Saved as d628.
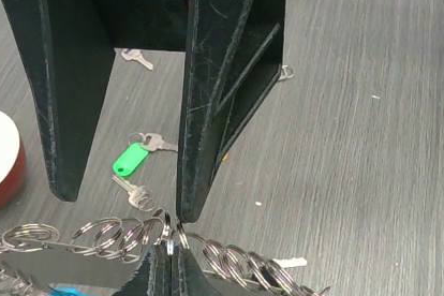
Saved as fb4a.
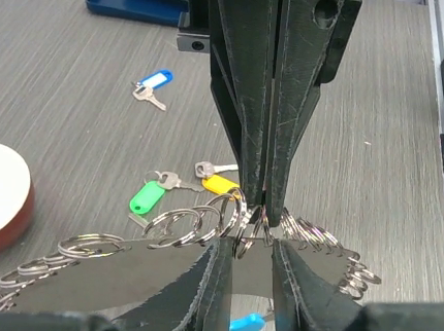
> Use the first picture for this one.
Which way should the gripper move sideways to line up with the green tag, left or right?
left
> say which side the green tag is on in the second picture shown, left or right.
left
